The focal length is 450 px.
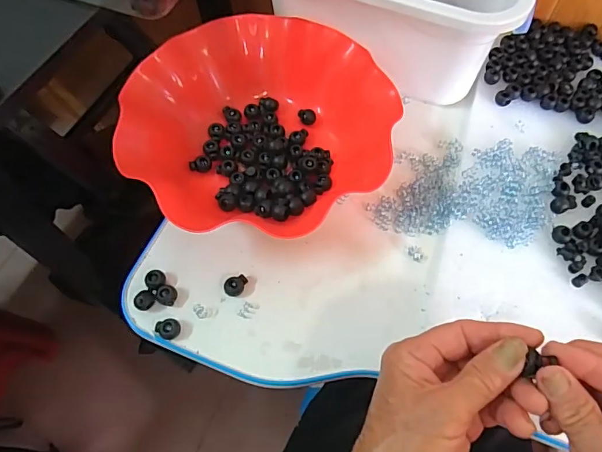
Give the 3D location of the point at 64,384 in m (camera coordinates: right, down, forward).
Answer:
(-0.484, 0.326, 0.972)

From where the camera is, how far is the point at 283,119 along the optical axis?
0.45 metres

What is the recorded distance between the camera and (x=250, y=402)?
948 millimetres

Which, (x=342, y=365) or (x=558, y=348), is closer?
(x=558, y=348)

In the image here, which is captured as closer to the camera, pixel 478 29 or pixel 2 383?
pixel 478 29

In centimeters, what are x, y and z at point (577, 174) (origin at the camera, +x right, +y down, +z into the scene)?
(25.7, -4.8, 40.3)

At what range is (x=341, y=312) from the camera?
14.26 inches

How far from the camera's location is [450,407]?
239mm

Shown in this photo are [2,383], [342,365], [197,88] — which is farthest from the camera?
[2,383]

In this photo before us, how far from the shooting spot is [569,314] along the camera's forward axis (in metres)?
0.35

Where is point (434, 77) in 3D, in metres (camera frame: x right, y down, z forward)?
(0.128, -0.142, 0.428)

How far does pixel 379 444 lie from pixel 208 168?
277mm

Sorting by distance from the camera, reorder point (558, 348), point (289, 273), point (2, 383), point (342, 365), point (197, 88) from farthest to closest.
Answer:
point (2, 383)
point (197, 88)
point (289, 273)
point (342, 365)
point (558, 348)

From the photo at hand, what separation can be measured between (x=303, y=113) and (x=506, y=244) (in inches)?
8.83

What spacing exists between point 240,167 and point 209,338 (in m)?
0.15

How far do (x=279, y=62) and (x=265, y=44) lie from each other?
19 mm

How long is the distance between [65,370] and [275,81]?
0.83 metres

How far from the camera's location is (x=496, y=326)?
0.27m

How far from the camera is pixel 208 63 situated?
1.417ft

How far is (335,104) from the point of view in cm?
42.7

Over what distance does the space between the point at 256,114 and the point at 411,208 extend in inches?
6.94

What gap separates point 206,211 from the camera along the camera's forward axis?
383mm

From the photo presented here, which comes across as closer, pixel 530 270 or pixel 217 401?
pixel 530 270
